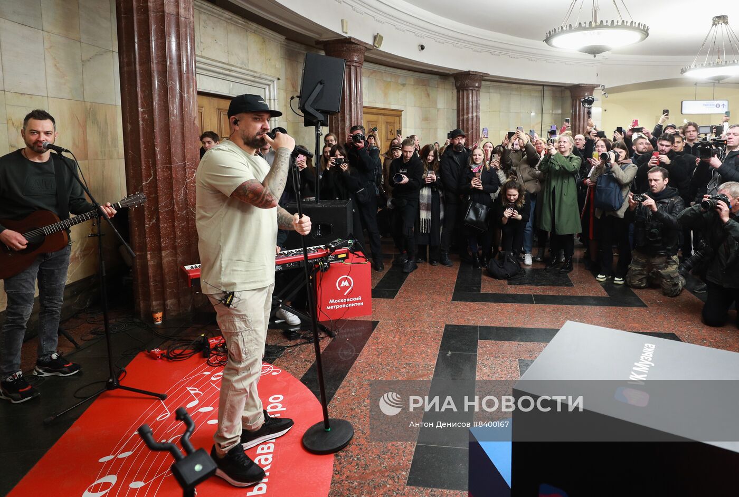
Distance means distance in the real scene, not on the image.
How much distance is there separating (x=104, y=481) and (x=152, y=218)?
2796mm

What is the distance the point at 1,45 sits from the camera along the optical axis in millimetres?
4281

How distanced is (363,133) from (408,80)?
587 centimetres

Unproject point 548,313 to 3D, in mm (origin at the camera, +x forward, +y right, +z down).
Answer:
(4852, 1686, 613)

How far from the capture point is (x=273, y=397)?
318 cm

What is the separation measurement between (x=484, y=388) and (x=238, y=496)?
1666 millimetres

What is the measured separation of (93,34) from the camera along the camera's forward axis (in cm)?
524

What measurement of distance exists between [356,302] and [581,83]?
494 inches

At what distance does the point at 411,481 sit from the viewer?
2.35m

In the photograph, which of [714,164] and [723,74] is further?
[723,74]

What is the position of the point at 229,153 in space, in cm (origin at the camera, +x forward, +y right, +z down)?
(225, -61, -42)

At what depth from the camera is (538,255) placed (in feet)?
24.1

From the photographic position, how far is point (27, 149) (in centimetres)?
333

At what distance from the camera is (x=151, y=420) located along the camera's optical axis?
2934 mm

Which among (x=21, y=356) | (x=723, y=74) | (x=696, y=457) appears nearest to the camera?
(x=696, y=457)

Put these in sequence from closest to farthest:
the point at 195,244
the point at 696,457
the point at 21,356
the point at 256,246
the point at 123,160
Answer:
the point at 696,457, the point at 256,246, the point at 21,356, the point at 195,244, the point at 123,160

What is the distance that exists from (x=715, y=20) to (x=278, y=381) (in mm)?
12059

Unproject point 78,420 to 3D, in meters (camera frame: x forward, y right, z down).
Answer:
(2.99, -1.68, 1.00)

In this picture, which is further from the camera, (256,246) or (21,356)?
(21,356)

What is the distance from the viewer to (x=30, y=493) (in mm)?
2324

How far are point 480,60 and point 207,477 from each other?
1300 centimetres

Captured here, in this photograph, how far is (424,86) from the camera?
495 inches
